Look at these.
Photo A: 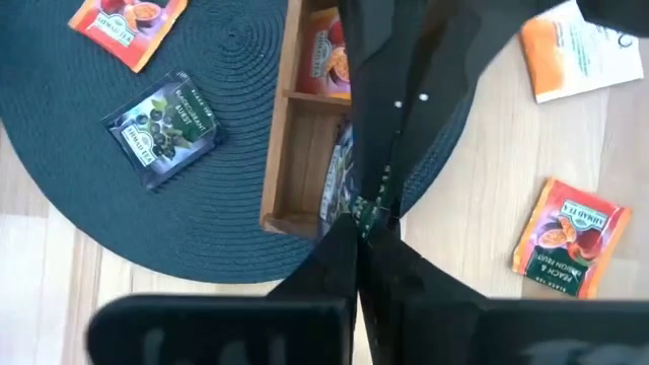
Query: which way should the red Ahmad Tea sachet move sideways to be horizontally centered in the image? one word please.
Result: left
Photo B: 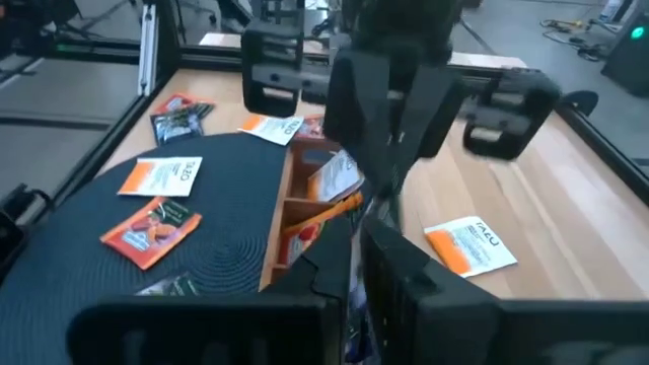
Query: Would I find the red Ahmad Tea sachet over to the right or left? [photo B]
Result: left
